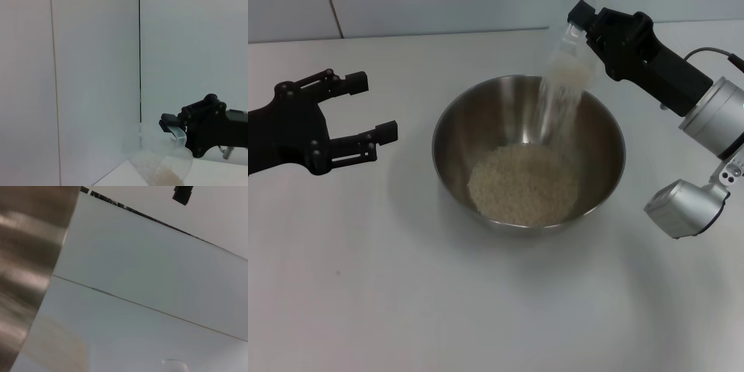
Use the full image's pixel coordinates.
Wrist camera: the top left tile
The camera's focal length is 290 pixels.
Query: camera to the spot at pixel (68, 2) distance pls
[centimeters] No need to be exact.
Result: The depth is 58 centimeters.
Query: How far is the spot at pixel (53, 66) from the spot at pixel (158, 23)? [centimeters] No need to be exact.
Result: The distance is about 42 centimeters.
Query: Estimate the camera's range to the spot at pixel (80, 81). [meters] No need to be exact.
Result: 0.63 meters, roughly.
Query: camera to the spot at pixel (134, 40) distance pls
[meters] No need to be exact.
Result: Looks like 0.86 meters.
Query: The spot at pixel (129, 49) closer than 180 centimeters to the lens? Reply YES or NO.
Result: YES
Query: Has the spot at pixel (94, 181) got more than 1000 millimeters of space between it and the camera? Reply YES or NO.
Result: NO
